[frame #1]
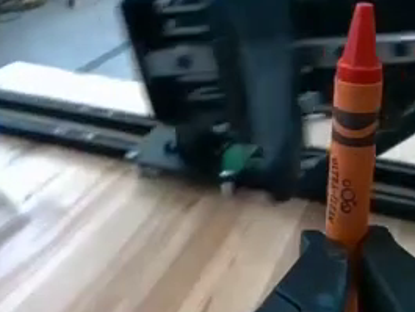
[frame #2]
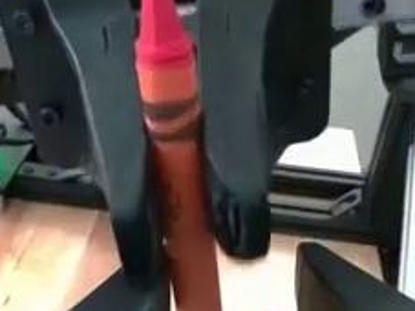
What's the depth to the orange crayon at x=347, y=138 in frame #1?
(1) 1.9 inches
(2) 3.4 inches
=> (2)
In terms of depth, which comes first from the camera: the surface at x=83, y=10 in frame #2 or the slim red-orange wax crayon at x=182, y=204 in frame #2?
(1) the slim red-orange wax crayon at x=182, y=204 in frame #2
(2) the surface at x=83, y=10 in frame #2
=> (1)
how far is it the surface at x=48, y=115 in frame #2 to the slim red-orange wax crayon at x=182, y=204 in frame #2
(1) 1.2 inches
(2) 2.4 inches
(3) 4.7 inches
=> (2)
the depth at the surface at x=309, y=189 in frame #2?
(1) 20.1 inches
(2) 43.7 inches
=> (1)
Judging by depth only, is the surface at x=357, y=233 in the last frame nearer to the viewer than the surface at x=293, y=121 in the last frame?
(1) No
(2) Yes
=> (1)
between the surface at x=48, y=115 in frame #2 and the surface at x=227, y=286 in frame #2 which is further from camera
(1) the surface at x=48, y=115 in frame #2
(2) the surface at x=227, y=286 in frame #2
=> (2)
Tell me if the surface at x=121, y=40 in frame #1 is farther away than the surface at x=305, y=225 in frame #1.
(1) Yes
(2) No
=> (1)
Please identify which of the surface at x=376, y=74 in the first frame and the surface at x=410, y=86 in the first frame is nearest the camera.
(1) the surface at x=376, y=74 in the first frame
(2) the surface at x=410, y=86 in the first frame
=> (1)
